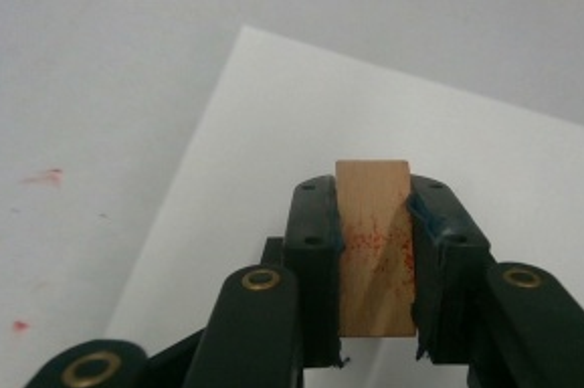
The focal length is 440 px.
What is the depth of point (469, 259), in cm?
8.1
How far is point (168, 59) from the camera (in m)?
0.138
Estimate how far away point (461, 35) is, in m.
0.141
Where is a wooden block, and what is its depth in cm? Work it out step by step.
Pixel: (372, 182)
Edge pixels: (373, 161), (377, 335)
Span in pixels = sqrt((377 - 373)**2 + (335 - 161)**2) = 174 px
Physical span ~ 3.9 cm
Distance = focal length * physical span / span in pixels = 440 * 3.9 / 174 = 9.9 cm
